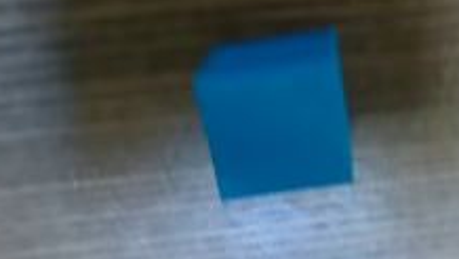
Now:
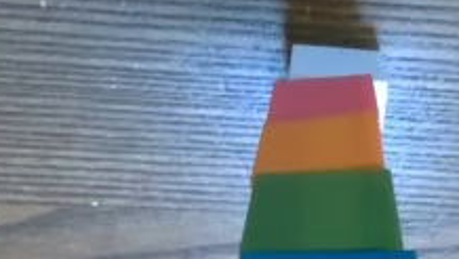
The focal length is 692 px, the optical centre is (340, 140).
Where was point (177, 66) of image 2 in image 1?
out of view
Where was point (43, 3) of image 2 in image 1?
out of view
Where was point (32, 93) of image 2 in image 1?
out of view
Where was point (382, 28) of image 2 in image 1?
out of view
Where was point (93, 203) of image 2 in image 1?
out of view
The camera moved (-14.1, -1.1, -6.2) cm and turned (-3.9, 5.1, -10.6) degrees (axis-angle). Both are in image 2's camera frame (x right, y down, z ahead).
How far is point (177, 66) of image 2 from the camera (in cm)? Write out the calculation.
Same point in image 1: out of view, so can't triangulate
Estimated depth ~ 20.2 cm
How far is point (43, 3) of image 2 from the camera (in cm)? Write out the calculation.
Same point in image 1: out of view, so can't triangulate
Estimated depth ~ 19.3 cm
